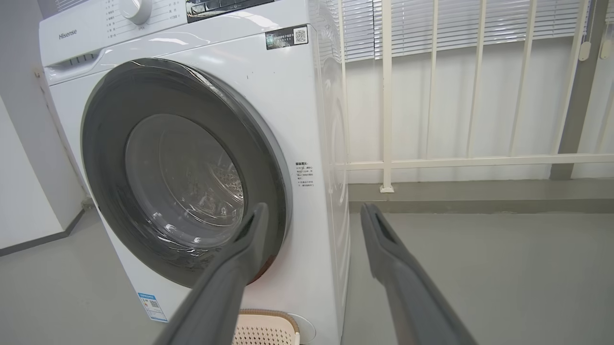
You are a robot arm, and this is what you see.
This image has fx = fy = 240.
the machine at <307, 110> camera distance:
15.0 inches
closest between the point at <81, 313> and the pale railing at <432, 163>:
the point at <81, 313>
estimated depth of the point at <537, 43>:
41.8 inches
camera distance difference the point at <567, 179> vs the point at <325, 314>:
26.6 inches
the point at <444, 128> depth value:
50.3 inches
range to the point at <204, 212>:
22.4 inches
